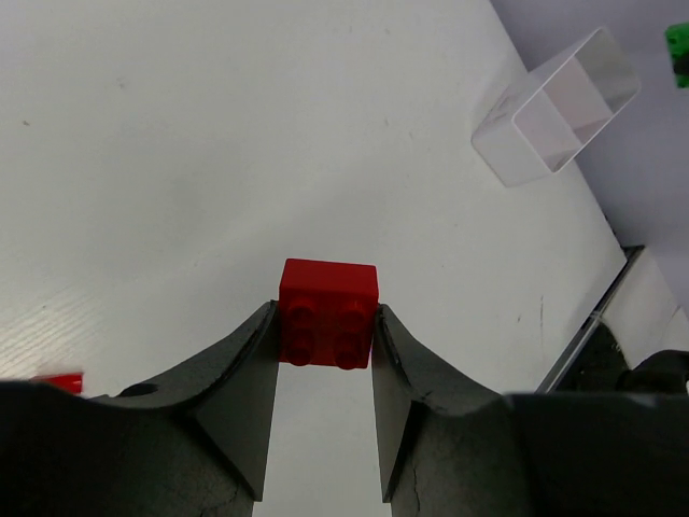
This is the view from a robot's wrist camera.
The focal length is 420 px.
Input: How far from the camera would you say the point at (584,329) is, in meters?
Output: 0.618 m.
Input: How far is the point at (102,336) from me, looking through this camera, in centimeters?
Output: 33.7 cm.
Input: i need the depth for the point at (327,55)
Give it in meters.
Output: 0.468 m.
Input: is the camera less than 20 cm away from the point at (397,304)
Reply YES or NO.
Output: NO.
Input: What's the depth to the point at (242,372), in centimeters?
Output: 8.7 cm.
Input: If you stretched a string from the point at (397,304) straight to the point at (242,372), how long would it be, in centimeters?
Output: 39.4 cm.
